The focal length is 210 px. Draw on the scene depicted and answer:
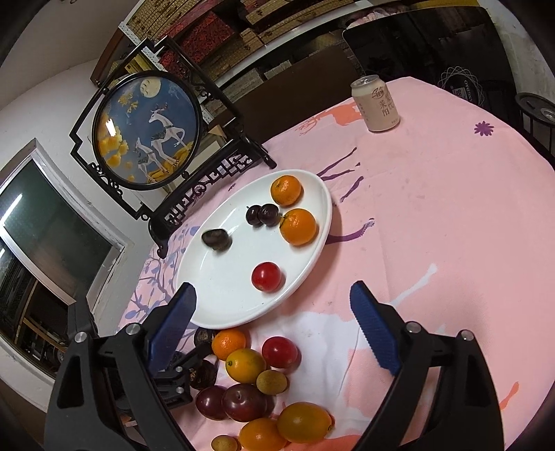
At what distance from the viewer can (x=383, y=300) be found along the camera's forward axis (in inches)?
5.96

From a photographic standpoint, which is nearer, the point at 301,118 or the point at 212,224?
the point at 212,224

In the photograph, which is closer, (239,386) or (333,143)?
(239,386)

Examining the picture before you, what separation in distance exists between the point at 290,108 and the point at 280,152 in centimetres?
69.4

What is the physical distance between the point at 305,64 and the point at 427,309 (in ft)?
3.67

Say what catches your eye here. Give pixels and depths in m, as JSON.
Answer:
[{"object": "pink flowered cloth", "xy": [434, 208], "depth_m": 0.165}, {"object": "drink can", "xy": [376, 104], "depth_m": 0.268}, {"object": "black stand", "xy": [146, 132], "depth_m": 0.414}]

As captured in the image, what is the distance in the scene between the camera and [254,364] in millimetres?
157

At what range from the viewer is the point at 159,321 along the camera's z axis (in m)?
0.07

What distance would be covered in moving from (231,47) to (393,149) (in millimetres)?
1061

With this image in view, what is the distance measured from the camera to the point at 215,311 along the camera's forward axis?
24.6cm

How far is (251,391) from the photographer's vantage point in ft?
0.45

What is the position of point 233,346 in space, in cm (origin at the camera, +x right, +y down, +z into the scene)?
(-4.0, 11.7, 18.3)

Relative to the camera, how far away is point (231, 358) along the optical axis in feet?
0.53

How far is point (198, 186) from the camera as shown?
52.7cm

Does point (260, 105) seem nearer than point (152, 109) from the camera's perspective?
No

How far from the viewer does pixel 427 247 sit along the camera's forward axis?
0.15 meters

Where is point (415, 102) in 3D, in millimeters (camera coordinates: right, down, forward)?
(272, -239, 294)

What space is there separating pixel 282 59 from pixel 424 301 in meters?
1.24
